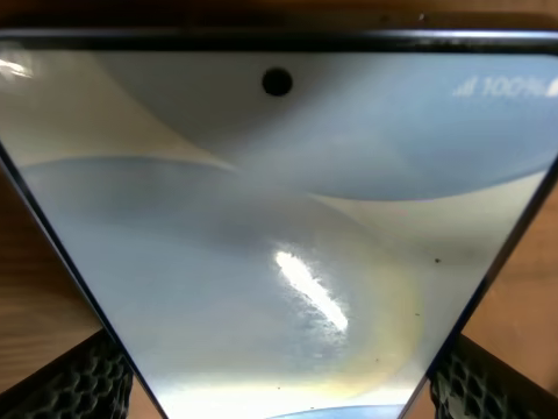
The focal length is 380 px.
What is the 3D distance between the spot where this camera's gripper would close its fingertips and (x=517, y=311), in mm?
106

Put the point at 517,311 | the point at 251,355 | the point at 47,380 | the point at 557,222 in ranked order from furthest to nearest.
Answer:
the point at 517,311 > the point at 557,222 > the point at 251,355 > the point at 47,380

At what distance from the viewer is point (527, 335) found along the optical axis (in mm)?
165

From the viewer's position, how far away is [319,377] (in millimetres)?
91

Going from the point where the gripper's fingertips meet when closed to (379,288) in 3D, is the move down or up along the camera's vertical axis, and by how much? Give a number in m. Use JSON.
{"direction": "up", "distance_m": 0.019}

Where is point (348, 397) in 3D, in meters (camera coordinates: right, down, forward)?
(0.018, 0.048, 0.096)

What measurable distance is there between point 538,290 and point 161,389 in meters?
0.133

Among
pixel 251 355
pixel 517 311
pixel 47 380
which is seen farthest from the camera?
pixel 517 311

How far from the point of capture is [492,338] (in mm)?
158

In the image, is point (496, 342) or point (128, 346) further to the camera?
point (496, 342)

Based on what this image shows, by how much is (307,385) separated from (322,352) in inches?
0.55

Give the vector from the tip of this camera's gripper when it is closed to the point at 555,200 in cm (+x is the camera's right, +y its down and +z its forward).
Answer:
(7.4, -3.6, 0.5)

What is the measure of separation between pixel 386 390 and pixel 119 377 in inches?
2.56

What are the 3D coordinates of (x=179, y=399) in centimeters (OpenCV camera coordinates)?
(-2.5, 4.9, 9.6)

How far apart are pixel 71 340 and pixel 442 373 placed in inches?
3.66

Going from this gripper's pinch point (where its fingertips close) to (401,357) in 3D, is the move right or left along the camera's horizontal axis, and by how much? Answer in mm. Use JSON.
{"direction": "right", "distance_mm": 28}

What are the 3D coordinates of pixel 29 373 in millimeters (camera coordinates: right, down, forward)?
(-69, 45, 104)

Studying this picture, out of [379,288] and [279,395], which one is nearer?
[379,288]

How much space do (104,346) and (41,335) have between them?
0.028 m

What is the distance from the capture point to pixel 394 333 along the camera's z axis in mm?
82

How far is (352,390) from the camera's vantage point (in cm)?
9.4

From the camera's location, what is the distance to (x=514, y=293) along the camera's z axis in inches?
5.27

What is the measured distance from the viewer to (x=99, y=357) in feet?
0.253

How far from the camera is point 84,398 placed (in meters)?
0.072

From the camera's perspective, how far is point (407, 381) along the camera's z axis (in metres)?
0.094

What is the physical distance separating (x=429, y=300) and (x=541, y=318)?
0.379 feet

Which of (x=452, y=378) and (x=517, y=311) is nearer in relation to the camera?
(x=452, y=378)
